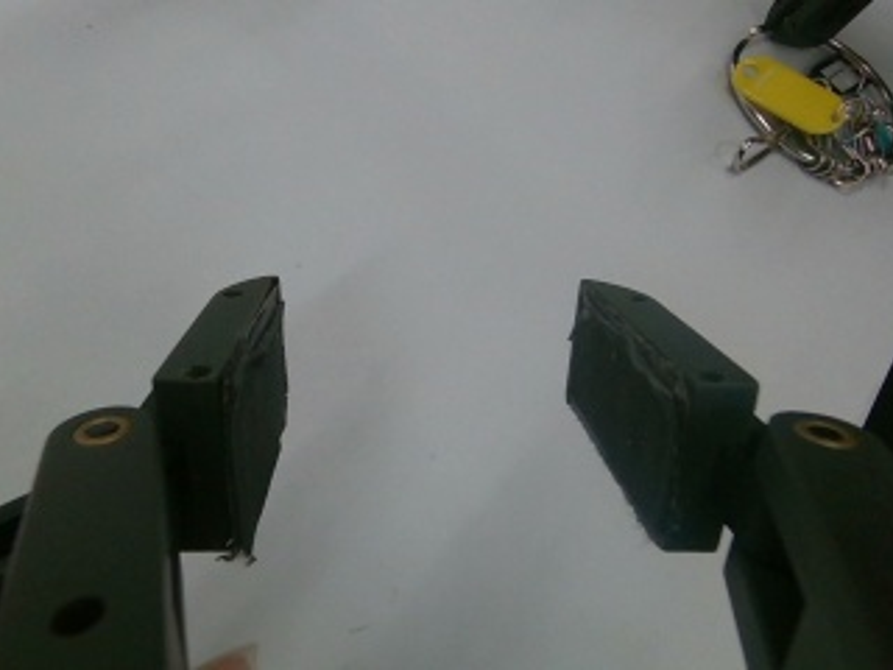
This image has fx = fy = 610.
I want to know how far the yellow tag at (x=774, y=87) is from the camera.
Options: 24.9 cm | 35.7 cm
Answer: 24.9 cm
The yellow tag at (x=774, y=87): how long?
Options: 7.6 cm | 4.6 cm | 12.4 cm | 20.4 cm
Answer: 4.6 cm
